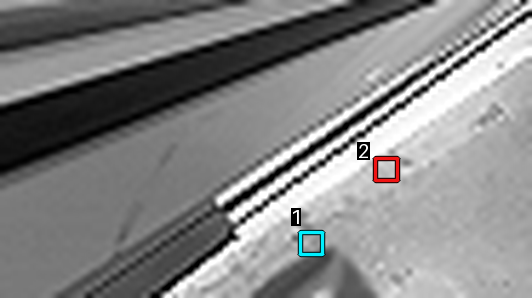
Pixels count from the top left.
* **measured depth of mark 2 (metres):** 1.16
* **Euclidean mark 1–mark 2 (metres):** 0.33
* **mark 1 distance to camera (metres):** 1.37
